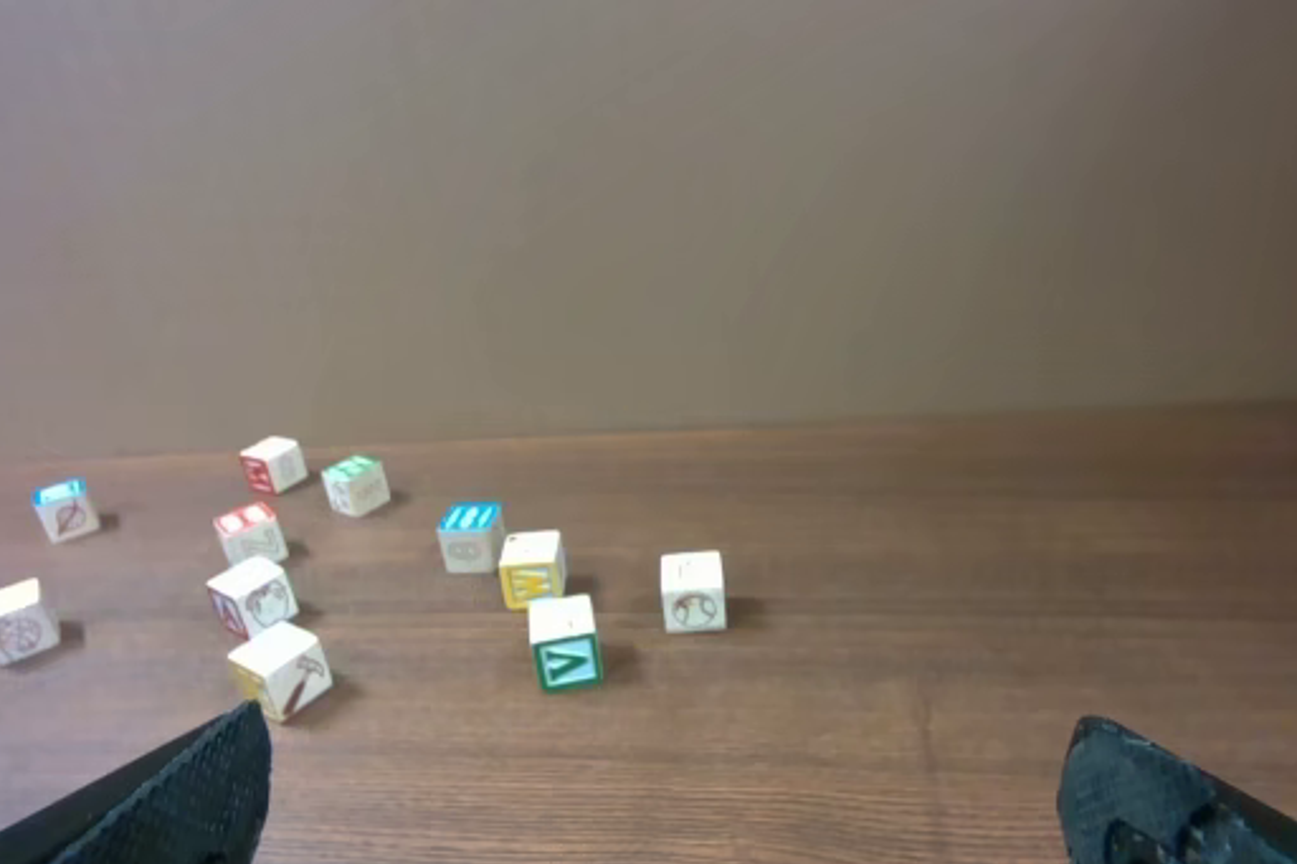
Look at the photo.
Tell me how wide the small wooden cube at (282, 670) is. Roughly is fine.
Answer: About 38mm
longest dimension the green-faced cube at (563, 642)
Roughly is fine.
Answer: About 41mm
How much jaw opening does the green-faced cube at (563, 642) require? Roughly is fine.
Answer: About 28mm
